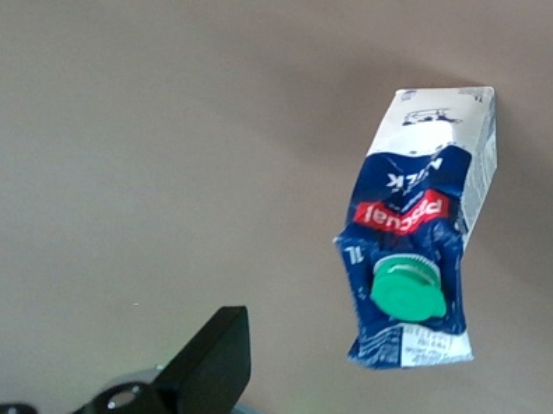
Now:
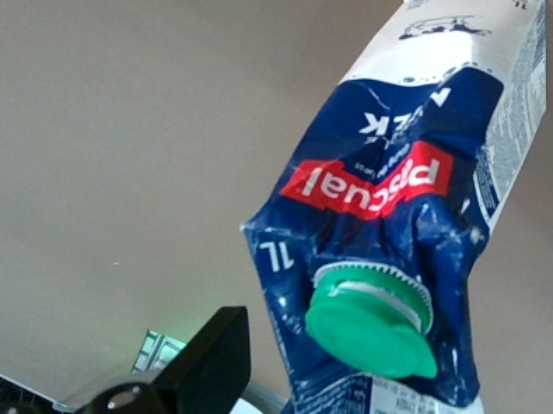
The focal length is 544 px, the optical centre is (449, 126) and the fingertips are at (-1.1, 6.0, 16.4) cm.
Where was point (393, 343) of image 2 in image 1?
[423, 297]
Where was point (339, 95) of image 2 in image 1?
[370, 163]
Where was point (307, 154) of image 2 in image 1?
[360, 199]
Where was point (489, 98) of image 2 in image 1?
[465, 163]
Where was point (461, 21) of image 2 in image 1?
[442, 113]
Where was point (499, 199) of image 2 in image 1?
[468, 228]
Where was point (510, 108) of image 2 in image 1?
[473, 167]
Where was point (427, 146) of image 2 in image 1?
[433, 192]
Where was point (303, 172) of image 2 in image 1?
[362, 209]
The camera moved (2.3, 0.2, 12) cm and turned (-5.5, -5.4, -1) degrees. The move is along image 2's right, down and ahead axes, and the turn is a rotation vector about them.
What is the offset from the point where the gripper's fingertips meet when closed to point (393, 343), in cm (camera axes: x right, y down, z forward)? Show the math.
Same point in image 1: (423, 297)
Lens distortion: small
With the camera's turn undone = (423, 297) rotated by (5.5, 5.4, 1) degrees = (472, 241)
Parallax in y = 241 − 343 = -102 px
Pixels from centre = 241 − 126 = 115 px
Depth = (focal length × move down − pixels from centre × move ahead) ÷ parallax = (544 × 0.2 − 115 × 12) ÷ (-102) = (108.8 − 1380) ÷ (-102) = -1271.2 ÷ (-102) = 12.5 cm
Right of the camera = (x − centre x) × depth ÷ focal length = (393 − 449) × 12.5 ÷ 544 = -1.3 cm
Down from the camera = (y − centre y) × depth ÷ focal length = (343 − 126) × 12.5 ÷ 544 = 5.0 cm
Offset = (right, down, depth) − fingertips = (-1.3, 5.0, 12.5) − (-1.1, 6.0, 16.4) = (-0.2, -1.0, -3.9) cm
Between the fingers? maybe
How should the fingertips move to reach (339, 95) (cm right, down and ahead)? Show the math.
Same point in image 1: (370, 163)
Lens distortion: small
With the camera's turn undone = (370, 163) rotated by (5.5, 5.4, 1) degrees = (422, 110)
Parallax in x = 422 − 339 = 83 px
Pixels from centre = 422 − 449 = -27 px
Depth = (focal length × move right − pixels from centre × move ahead) ÷ parallax = (544 × 2.3 − (-27) × 12) ÷ 83 = (1251.2 − (-324)) ÷ 83 = 1575.2 ÷ 83 = 19.0 cm
Right of the camera = (x − centre x) × depth ÷ focal length = (339 − 449) × 19.0 ÷ 544 = -3.8 cm
Down from the camera = (y − centre y) × depth ÷ focal length = (95 − 126) × 19.0 ÷ 544 = -1.1 cm
Offset = (right, down, depth) − fingertips = (-3.8, -1.1, 19.0) − (-1.1, 6.0, 16.4) = (-2.7, -7.1, 2.6) cm
Between the fingers? no
